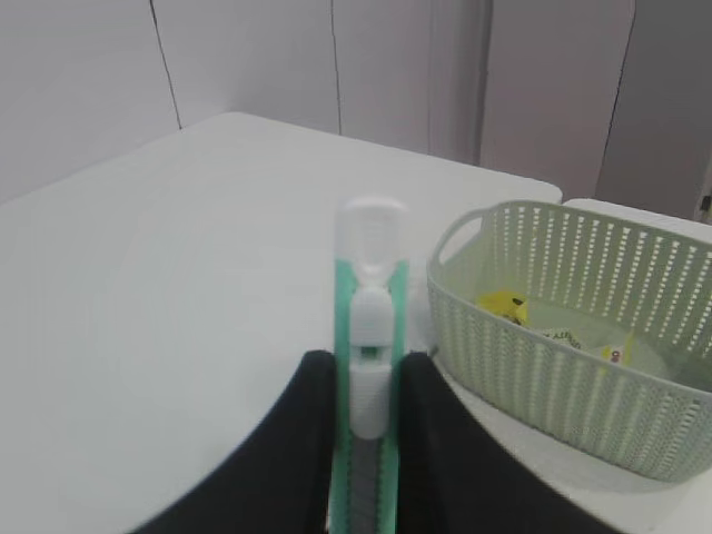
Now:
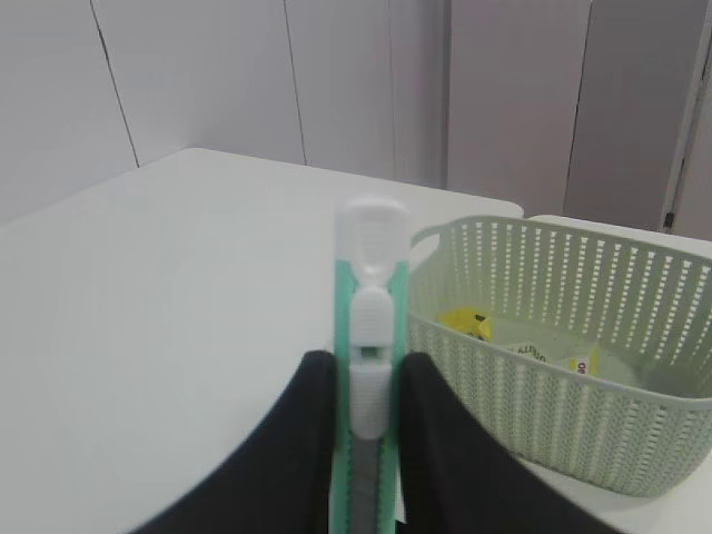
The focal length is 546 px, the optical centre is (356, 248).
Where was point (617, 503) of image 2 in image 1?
[642, 485]
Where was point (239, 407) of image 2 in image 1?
[282, 372]
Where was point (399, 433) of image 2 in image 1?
on the gripper
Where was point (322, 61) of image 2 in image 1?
[362, 28]
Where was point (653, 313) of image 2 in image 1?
[689, 306]
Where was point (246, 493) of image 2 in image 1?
on the gripper
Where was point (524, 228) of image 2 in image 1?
[566, 215]
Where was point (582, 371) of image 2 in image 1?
[615, 359]
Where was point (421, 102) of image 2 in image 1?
[459, 73]
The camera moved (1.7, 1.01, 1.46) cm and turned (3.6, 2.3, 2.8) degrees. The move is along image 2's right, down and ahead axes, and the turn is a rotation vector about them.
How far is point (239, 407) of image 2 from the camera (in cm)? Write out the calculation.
In image 1: (282, 372)
Lens distortion: small
Corrected for the turn = (282, 372) rotated by (-3.6, -2.3, -2.8) degrees = (265, 414)
Parallax in x = 265 - 239 = 26 px
Pixels from centre = 265 - 356 = -91 px
Depth = (focal length · move right - pixels from centre · move ahead) / parallax = (546 · 1.7 - (-91) · 1.46) / 26 = (928.2 - (-132.86)) / 26 = 1061.06 / 26 = 40.8 cm
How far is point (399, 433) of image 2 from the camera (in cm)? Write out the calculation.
In image 1: it moves with the camera, so can't triangulate
Depth ≈ 10.9 cm
